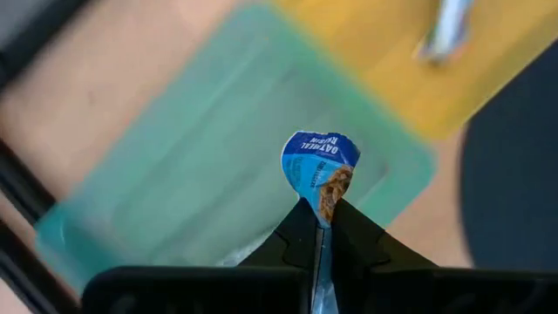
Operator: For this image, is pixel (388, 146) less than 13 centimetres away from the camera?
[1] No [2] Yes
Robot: 1
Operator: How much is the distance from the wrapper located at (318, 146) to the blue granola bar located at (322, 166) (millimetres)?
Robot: 8 millimetres
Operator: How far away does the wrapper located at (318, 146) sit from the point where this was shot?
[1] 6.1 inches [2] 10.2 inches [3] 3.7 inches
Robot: 3
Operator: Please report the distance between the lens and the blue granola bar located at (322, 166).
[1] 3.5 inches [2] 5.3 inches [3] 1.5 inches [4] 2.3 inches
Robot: 1
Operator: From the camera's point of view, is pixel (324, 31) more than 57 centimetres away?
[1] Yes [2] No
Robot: 2
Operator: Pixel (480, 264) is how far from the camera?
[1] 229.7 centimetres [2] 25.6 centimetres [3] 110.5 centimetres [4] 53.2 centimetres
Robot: 2
